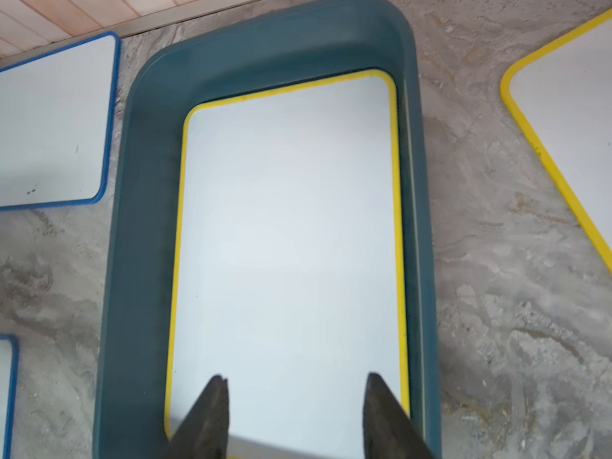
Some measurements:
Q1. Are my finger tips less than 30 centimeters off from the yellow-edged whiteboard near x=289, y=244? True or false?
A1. true

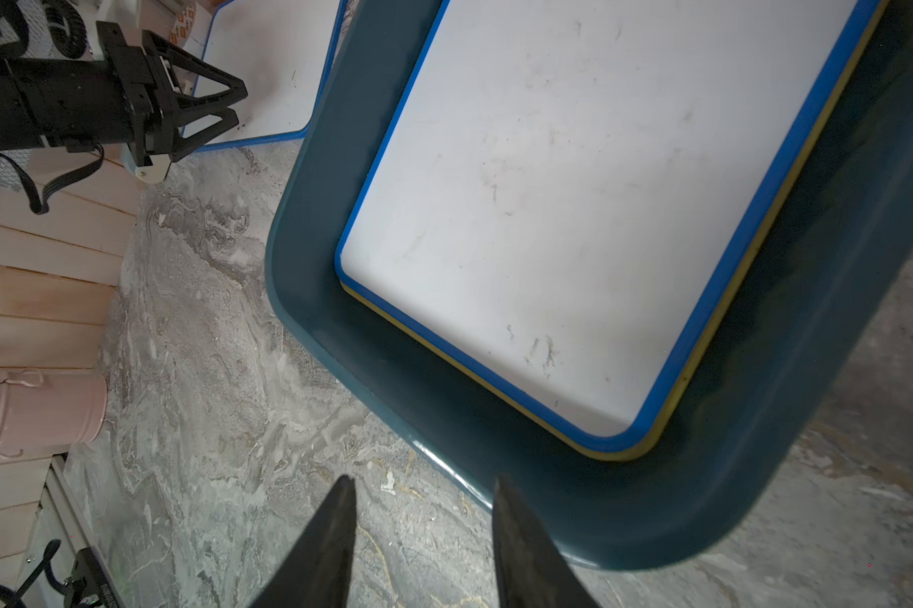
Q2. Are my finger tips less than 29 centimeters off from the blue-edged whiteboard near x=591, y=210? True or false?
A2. true

